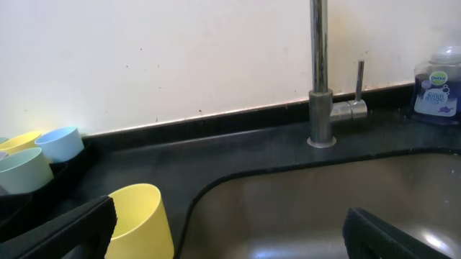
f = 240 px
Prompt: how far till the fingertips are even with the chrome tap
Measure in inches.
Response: 11.7 inches

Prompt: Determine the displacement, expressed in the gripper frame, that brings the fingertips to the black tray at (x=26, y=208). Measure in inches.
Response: Left by 12.2 inches, down by 7.6 inches, forward by 7.1 inches

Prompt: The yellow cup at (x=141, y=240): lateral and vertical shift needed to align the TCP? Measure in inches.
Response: Left by 3.2 inches, down by 4.5 inches

